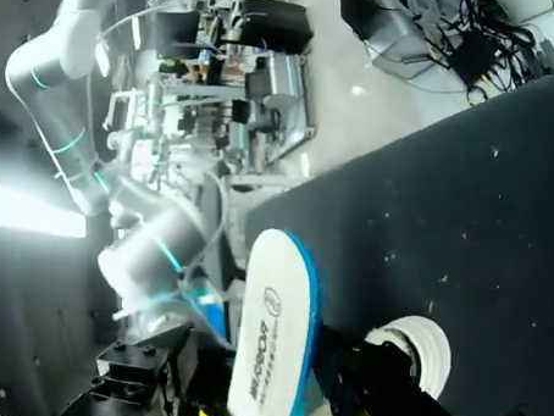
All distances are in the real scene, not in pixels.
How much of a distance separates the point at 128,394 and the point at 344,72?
5.687 feet

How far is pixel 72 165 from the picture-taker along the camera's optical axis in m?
0.439

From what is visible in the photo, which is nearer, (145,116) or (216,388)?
(216,388)

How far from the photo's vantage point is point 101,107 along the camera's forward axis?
444.8 centimetres

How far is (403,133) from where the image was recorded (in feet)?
3.397

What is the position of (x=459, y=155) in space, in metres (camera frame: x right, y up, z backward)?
(0.138, 0.044, -0.157)

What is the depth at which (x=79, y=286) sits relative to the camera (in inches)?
154.65

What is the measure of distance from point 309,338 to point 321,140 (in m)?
1.759

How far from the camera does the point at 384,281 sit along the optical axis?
0.234m

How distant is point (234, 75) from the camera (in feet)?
7.779

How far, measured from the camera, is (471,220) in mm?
148

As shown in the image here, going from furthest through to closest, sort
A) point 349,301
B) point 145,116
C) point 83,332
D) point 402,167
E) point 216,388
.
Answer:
point 83,332
point 145,116
point 349,301
point 402,167
point 216,388

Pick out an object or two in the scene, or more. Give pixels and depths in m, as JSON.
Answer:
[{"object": "insole", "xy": [270, 350], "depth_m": 0.107}, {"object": "shoe", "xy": [410, 345], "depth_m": 0.150}]

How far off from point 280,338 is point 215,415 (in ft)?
0.325

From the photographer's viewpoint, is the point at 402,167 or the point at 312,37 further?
the point at 312,37

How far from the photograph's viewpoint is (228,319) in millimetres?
1329

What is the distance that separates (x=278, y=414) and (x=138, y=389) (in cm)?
6.7

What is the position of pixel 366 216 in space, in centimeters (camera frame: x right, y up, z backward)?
(9.6, -0.8, -26.6)
